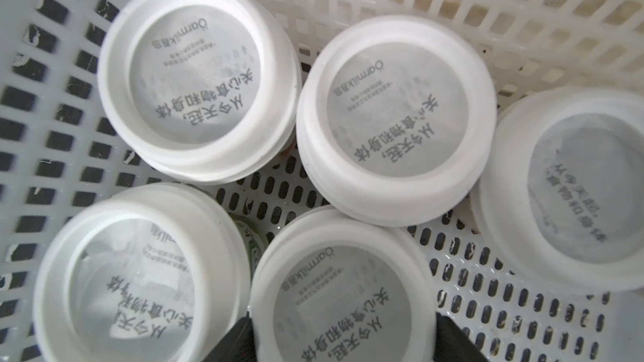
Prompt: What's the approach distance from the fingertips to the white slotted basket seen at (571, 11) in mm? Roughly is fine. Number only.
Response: 47

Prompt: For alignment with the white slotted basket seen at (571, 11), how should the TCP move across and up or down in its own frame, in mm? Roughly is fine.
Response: 80 right, 95 up

